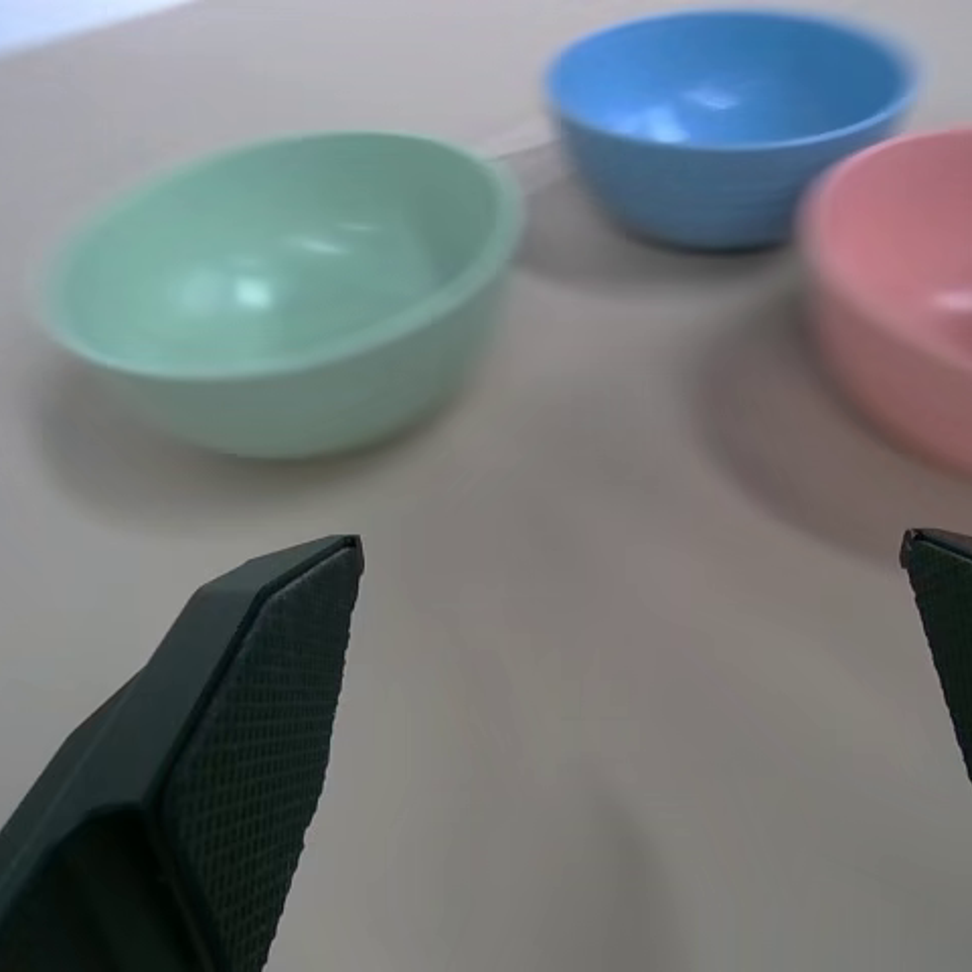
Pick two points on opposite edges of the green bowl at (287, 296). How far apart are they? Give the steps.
Physical size ≈ 12.6 cm
Edge pixels: (44, 308), (502, 287)
Size in pixels = √((502 - 44)² + (308 - 287)²) = 458 px
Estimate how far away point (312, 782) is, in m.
0.08
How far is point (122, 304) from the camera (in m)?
0.25
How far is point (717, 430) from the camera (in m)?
0.24
